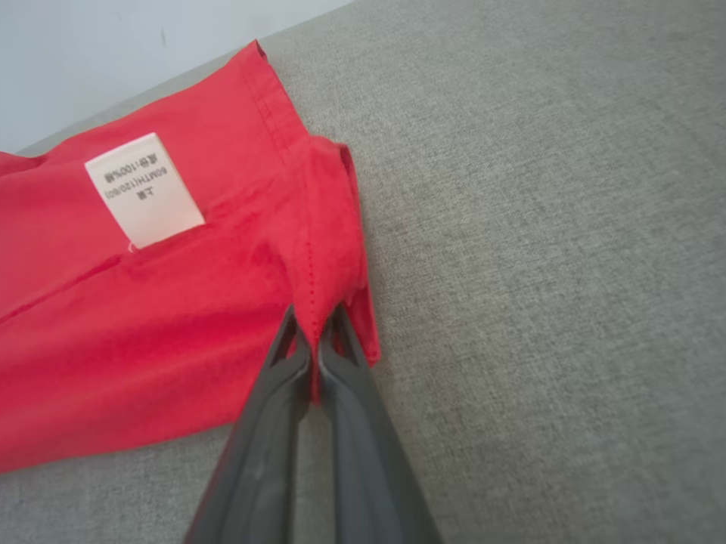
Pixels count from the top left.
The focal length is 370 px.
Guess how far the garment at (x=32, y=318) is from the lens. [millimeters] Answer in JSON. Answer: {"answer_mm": 136}
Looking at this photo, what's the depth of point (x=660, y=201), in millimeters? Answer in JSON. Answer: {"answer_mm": 123}
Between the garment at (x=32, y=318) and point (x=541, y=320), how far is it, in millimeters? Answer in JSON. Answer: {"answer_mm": 186}
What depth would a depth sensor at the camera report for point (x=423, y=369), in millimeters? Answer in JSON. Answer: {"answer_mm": 108}
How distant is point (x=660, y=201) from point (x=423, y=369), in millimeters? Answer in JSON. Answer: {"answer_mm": 93}
